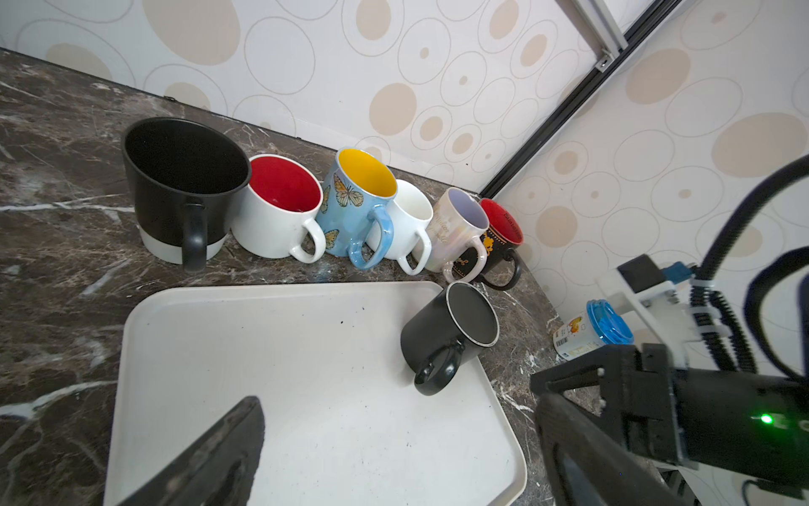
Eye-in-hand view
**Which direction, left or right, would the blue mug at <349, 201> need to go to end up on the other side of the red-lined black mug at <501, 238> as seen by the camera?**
Right.

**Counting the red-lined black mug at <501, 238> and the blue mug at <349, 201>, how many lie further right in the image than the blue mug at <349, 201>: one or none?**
One.

